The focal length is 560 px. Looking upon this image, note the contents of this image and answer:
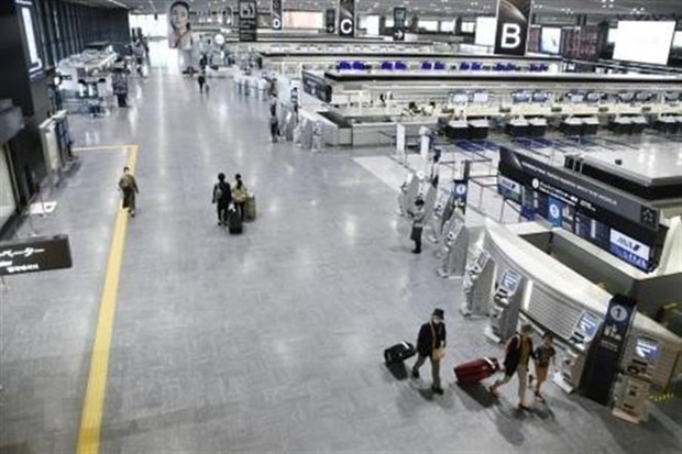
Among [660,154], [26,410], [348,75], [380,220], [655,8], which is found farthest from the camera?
[655,8]

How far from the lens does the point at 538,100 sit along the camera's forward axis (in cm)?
2278

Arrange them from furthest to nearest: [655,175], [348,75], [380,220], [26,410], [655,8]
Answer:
[655,8] > [348,75] > [380,220] > [655,175] > [26,410]

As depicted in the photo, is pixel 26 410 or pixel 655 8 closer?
pixel 26 410

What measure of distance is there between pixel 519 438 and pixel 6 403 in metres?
6.12

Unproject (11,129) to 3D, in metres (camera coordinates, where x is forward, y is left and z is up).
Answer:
(11.54, 6.84, 2.03)

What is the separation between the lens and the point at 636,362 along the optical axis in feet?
22.0

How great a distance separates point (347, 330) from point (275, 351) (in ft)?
3.85

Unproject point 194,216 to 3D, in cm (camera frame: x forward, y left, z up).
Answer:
(1309, 346, 26)

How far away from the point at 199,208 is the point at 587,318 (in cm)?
938

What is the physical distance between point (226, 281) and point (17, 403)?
3.87 meters

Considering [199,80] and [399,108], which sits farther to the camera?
[199,80]

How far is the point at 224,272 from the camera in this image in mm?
10281

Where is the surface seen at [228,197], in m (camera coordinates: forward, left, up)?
(12.29, 2.49, 0.66)

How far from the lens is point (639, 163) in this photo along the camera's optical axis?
9016 millimetres

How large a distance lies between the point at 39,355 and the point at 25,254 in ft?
7.34

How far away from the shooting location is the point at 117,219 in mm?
12828

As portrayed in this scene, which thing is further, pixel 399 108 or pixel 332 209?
pixel 399 108

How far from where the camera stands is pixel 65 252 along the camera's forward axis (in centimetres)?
627

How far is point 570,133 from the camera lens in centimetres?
2322

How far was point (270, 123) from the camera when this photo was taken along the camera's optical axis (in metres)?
21.8

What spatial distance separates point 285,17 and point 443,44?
18.6 metres

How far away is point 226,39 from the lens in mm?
47375
